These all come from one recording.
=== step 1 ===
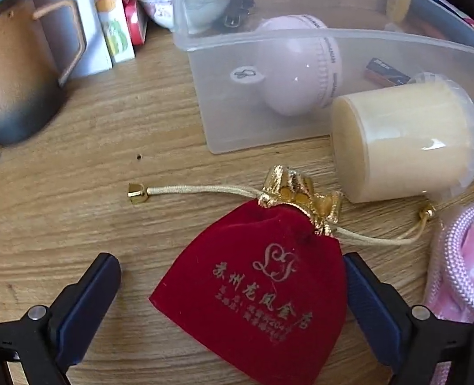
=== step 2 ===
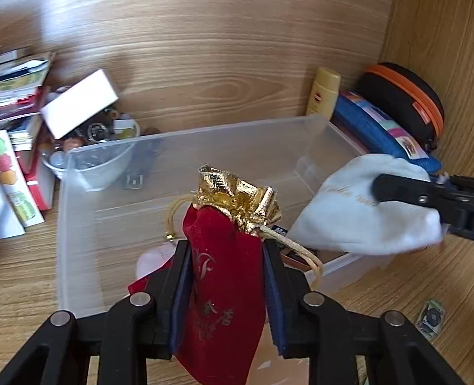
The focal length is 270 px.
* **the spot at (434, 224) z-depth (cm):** 12.1
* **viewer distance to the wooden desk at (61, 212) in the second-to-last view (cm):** 13.6
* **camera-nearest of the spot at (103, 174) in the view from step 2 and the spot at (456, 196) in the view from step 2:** spot at (456, 196) in the view from step 2
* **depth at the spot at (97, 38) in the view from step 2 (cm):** 23.0
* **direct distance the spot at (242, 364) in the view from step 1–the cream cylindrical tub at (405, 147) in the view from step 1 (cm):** 10.9
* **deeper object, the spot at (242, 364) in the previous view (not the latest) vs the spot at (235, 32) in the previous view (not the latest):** spot at (235, 32) in the previous view (not the latest)
